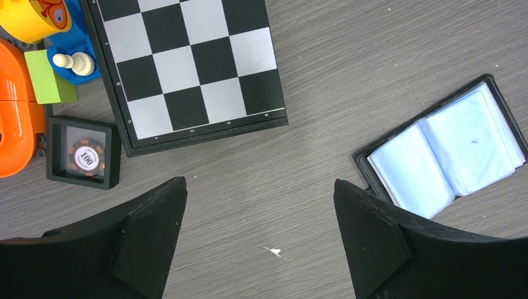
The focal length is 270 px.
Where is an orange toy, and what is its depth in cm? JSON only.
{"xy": [22, 118], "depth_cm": 26.7}
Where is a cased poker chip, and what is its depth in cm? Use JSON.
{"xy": [86, 149], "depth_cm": 28.9}
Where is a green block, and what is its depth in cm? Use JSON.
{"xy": [55, 91], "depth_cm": 26.3}
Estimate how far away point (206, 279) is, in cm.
32.8
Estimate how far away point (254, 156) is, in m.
0.295
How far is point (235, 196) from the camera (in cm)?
30.5
